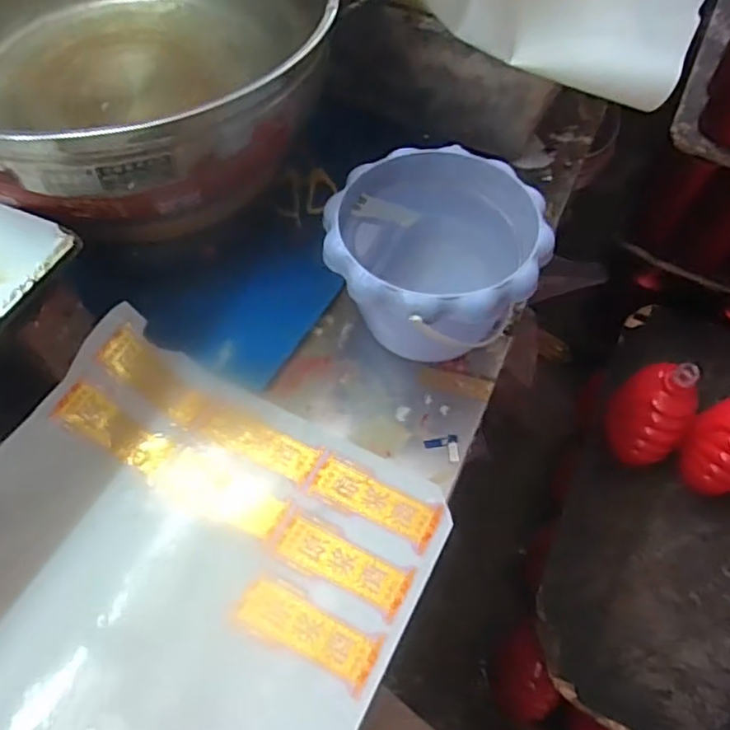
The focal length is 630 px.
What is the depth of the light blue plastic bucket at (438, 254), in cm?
49.0
